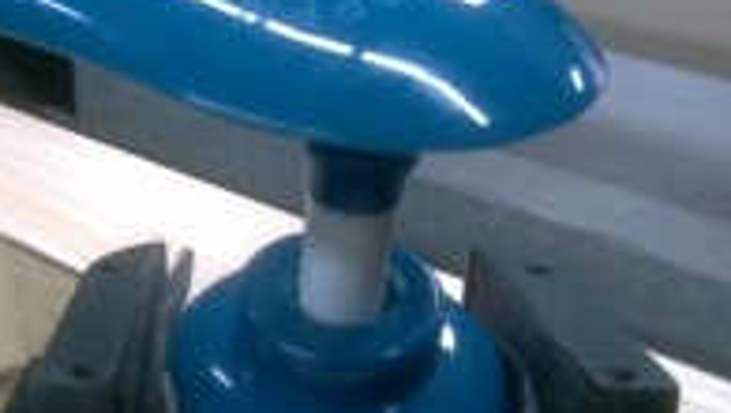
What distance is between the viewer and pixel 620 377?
7.6 centimetres

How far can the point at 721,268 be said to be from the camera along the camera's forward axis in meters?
1.625

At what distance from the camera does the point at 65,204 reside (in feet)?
1.497

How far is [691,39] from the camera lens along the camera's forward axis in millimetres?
1488

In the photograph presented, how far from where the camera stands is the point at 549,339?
0.082 m

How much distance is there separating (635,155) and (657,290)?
477 millimetres

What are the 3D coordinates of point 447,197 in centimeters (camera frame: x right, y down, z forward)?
(16.3, -1.8, 173.5)

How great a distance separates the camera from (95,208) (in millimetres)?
455

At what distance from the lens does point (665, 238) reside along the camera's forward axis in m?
1.692

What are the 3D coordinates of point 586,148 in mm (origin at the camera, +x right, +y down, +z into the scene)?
(490, -129, 1954)

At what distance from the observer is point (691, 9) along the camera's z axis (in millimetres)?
1463

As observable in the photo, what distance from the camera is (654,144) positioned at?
6.532 ft

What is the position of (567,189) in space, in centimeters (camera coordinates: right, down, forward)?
(41.6, -3.3, 180.5)
